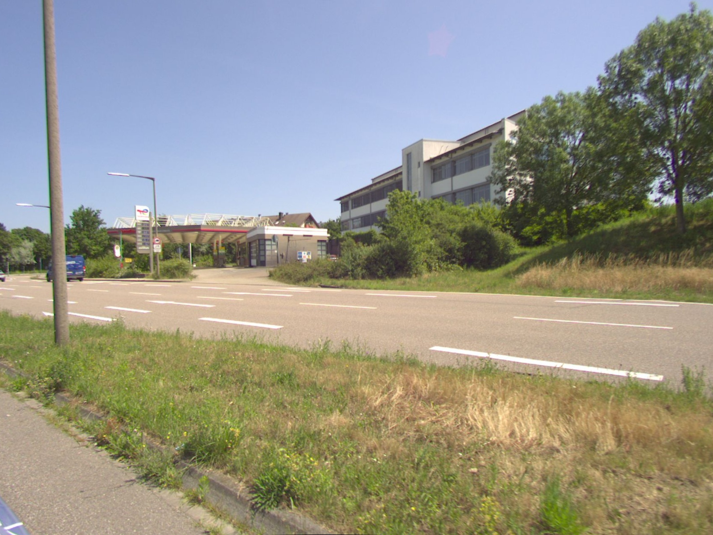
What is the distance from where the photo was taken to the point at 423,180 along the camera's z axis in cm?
6119

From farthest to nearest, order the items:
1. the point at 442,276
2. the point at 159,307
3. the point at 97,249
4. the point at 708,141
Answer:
the point at 97,249 > the point at 442,276 > the point at 708,141 > the point at 159,307

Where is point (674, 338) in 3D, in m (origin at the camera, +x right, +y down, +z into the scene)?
(5.25, 1.15, 7.71)

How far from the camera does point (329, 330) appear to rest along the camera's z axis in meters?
9.45

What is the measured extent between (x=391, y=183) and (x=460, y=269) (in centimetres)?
4661

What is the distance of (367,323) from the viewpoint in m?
10.5

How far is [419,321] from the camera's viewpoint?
10.4 metres

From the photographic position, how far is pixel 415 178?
63109mm

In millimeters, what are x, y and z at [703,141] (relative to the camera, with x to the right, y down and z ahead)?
(13673, -4834, 18434)

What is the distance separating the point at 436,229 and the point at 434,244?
3.35 m

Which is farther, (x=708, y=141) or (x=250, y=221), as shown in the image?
(x=250, y=221)

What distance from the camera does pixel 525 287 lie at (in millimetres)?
17697

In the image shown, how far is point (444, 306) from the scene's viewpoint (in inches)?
522

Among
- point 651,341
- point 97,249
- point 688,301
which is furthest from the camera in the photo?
point 97,249

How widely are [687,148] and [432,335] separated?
770 inches

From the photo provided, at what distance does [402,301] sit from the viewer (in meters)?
15.1

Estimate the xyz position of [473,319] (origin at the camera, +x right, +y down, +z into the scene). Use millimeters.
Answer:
(2656, 1156, 10385)

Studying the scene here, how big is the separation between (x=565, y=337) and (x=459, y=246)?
21.8 m

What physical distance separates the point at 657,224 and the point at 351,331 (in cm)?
2139

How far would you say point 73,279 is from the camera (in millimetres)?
40534

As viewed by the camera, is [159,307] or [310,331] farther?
[159,307]

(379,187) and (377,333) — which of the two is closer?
(377,333)

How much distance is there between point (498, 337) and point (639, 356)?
7.24ft
